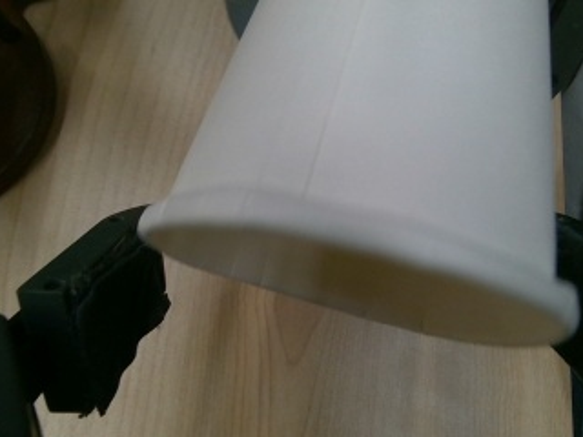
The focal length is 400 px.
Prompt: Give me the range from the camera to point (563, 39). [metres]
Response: 0.079 m

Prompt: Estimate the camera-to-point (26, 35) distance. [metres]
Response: 0.160 m

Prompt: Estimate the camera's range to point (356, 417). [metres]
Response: 0.157 m

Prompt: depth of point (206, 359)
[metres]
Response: 0.154 m

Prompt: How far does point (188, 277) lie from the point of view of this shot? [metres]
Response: 0.160 m

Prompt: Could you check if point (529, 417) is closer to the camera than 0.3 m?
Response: yes

